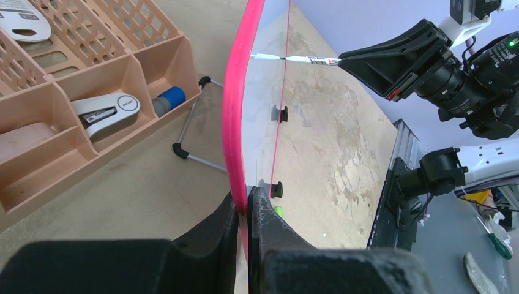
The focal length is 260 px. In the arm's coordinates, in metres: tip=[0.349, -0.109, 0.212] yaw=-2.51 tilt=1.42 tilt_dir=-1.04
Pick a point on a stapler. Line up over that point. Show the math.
Stapler: at (107, 111)
Spot straight below the gripper: (158, 252)
Offset right in the picture ≈ -0.092 m
Offset up in the picture ≈ 0.120 m
Picture right, in the arm's axes = (cos(yaw), sin(yaw)) = (cos(-2.51), sin(-2.51)) = (-0.807, -0.590)
Picture up, in the arm's axes = (-sin(yaw), cos(yaw)) = (0.590, -0.807)
Move = offset right * picture right + offset up * picture up = -0.092 * (-0.807, -0.590) + 0.120 * (0.590, -0.807) = (0.145, -0.043) m
New position = tip + move = (0.349, -0.109) + (0.145, -0.043) = (0.494, -0.152) m
Length of the move = sqrt(0.145^2 + (-0.043)^2) = 0.151 m
Already lined up (within 0.02 m)? 0.151 >= 0.02, so no
